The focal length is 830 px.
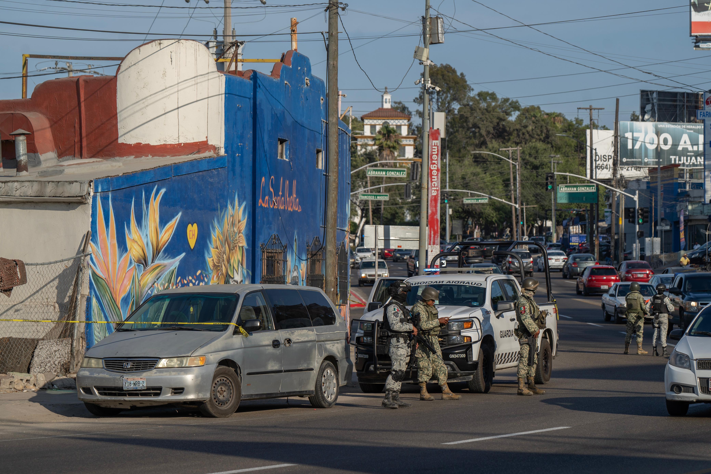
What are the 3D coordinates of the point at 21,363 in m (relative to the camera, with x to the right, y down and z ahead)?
(-5.51, 2.09, 13.73)

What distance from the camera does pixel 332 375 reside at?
12297 millimetres

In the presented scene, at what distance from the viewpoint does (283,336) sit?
37.3ft

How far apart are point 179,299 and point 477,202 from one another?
206 feet

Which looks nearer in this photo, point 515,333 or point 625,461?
point 625,461

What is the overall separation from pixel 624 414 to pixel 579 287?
34.3 meters

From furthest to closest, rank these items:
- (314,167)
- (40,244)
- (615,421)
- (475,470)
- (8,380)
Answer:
1. (314,167)
2. (40,244)
3. (8,380)
4. (615,421)
5. (475,470)

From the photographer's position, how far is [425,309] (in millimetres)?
12133

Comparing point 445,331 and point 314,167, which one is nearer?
point 445,331

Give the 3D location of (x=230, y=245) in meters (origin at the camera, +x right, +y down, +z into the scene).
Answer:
(-2.88, 0.20, 19.19)

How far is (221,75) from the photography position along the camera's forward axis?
1914 cm

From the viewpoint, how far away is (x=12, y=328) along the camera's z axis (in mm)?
14836

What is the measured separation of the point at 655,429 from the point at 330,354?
4.65 meters

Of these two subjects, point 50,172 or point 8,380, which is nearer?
point 8,380

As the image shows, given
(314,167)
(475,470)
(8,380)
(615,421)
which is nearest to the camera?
(475,470)

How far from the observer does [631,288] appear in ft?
67.6

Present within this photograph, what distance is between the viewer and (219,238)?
18.6 m

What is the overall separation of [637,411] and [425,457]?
452 centimetres

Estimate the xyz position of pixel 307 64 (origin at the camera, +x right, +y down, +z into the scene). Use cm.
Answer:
(-137, -497, 2395)

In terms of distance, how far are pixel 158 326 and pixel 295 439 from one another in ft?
9.66

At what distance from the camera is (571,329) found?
1067 inches

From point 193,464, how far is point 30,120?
14779 millimetres

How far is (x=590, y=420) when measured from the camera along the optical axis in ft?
34.0
